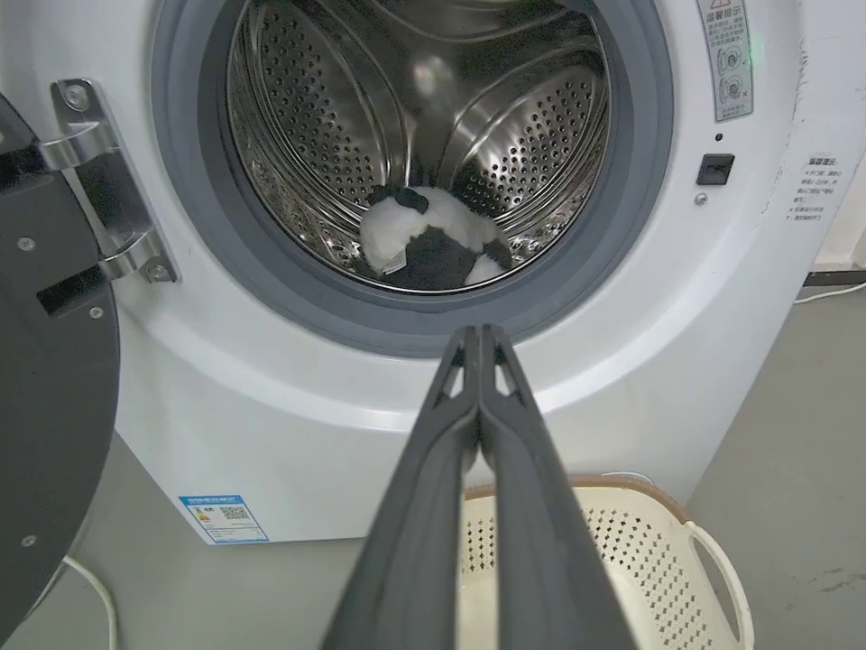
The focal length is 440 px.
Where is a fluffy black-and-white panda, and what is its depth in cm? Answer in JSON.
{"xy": [435, 249], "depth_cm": 50.4}
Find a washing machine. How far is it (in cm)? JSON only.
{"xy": [162, 136], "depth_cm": 28.7}
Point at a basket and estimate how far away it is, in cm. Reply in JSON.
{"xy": [648, 540], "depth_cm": 50.1}
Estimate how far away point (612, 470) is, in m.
0.504
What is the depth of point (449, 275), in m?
0.498
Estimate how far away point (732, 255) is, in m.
0.349
